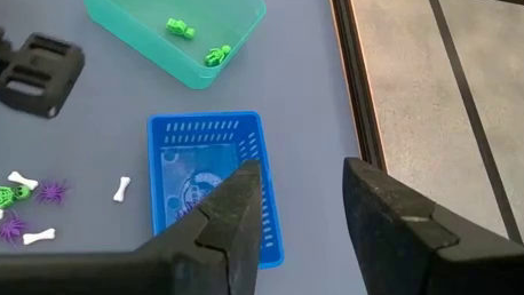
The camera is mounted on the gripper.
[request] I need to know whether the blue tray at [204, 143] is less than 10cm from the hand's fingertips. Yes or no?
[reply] No.
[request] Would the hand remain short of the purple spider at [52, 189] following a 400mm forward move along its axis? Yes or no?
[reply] No.
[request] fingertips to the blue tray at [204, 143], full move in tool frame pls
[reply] 8.1cm left; 11.6cm down; 28.0cm forward.
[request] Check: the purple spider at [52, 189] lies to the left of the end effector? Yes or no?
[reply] Yes.
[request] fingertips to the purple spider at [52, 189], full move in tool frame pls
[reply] 21.4cm left; 13.0cm down; 20.7cm forward.
